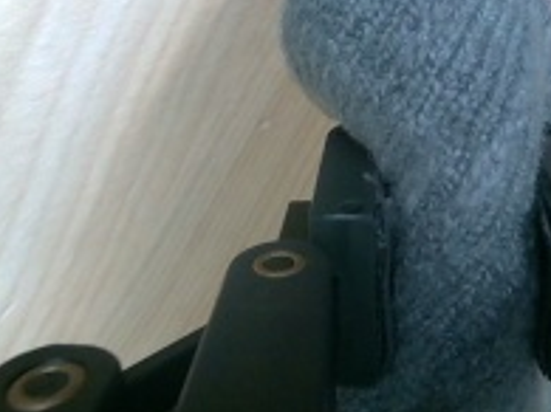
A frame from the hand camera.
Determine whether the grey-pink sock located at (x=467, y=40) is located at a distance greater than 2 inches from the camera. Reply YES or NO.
YES.
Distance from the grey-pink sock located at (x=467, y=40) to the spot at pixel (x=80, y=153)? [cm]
Approximately 10.8 centimeters.
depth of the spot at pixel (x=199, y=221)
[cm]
Approximately 15.8 centimeters.
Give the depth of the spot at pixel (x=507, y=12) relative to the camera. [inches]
Approximately 3.2 inches.
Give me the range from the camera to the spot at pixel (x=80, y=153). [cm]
Approximately 16.0 centimeters.
